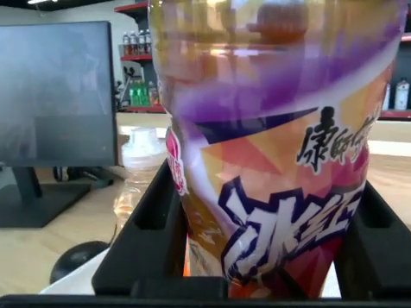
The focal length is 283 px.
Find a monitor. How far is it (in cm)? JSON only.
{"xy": [35, 90], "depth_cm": 53.9}
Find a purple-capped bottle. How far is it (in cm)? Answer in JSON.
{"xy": [278, 146], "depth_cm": 6.1}
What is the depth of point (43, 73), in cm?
53.4
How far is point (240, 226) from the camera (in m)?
0.07
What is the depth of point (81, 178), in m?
0.72
